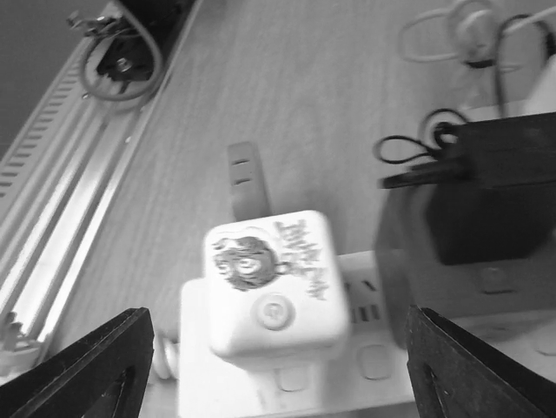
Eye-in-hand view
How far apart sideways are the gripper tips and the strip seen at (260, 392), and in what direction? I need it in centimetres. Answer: With respect to the gripper tips, the lateral displacement of the strip seen at (260, 392) is 0.8 centimetres to the left.
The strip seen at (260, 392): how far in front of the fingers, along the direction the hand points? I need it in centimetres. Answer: Ignoring sideways offset, the strip seen at (260, 392) is ahead of the fingertips along the approach axis by 4.0 centimetres.
